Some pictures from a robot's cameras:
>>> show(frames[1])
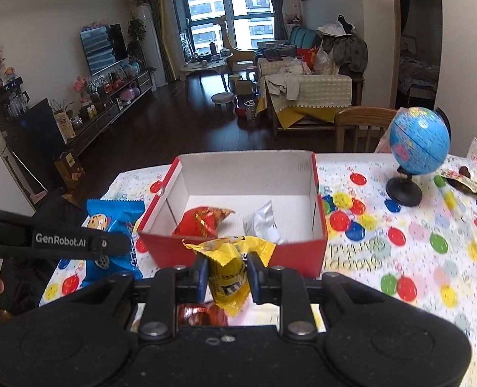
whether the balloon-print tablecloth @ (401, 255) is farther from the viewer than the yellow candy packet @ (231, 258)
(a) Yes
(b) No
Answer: a
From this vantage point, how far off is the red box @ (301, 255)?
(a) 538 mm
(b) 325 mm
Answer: b
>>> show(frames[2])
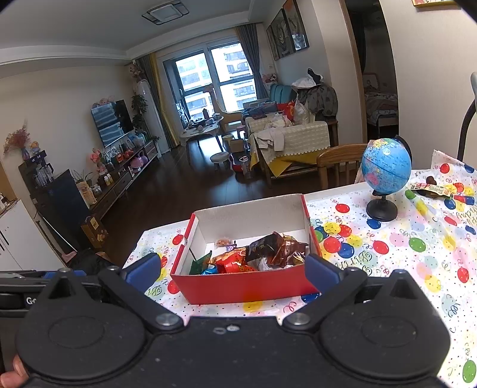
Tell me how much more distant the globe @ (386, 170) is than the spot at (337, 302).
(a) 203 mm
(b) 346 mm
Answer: b
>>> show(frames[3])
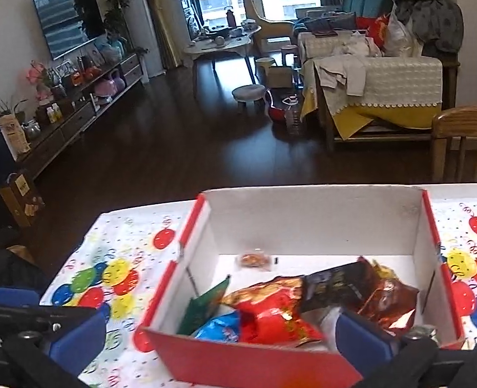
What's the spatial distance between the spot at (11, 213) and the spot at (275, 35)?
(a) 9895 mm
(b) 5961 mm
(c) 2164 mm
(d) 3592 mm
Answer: d
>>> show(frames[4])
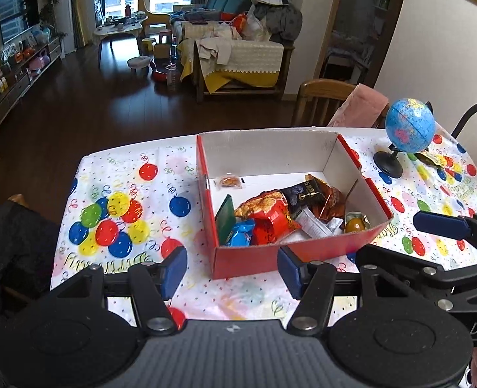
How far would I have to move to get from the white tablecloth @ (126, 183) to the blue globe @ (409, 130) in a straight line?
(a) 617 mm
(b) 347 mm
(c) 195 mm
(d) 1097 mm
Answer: a
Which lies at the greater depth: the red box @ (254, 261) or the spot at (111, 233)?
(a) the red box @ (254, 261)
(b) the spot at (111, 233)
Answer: b
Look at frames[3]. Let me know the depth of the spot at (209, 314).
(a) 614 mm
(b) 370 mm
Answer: b
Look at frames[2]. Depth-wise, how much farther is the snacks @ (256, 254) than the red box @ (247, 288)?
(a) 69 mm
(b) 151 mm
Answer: a
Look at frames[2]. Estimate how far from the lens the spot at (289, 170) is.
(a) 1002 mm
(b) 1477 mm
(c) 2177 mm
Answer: c
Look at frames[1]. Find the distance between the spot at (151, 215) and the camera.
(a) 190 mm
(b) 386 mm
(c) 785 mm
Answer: b
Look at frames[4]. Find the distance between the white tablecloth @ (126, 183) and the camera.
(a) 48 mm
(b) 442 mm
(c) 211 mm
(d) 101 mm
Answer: b
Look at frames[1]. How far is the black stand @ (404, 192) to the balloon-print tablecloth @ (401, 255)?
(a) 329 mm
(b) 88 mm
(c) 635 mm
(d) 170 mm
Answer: d
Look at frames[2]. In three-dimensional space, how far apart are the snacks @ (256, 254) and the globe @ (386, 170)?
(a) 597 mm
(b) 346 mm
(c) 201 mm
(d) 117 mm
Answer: b
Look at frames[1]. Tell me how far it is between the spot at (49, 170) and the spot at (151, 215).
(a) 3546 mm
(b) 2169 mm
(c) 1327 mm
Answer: b
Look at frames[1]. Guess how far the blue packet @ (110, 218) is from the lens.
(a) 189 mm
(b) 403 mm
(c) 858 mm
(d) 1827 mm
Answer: a
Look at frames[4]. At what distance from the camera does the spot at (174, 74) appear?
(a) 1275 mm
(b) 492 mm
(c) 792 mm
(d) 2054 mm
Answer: d
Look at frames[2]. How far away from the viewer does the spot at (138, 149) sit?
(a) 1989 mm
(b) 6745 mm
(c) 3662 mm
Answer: c
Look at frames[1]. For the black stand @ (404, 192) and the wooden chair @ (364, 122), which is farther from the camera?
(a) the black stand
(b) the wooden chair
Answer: b
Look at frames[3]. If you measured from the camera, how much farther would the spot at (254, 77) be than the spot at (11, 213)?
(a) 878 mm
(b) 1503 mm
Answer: b
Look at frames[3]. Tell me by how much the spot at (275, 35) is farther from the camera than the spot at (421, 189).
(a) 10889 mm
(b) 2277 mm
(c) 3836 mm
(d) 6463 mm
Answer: c
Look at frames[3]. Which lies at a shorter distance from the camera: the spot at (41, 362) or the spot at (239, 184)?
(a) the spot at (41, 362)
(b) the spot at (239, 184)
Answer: a
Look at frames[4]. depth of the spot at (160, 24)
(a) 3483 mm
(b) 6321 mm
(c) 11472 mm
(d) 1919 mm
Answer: a
